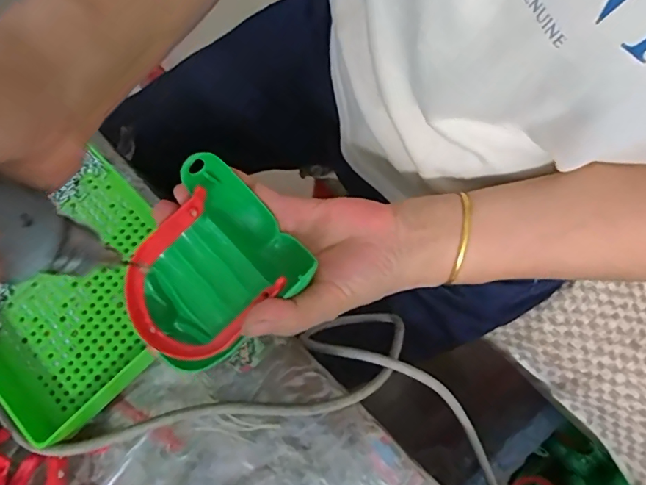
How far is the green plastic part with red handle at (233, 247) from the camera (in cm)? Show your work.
Endpoints: (133, 326), (265, 204)
Actual span ≈ 10.1 cm
Apparent span = √((265 − 133)² + (326 − 204)²) = 180 px
Focal length ≈ 480 px
Depth = focal length × actual span / apparent span = 480 × 10.1 / 180 = 26.9 cm
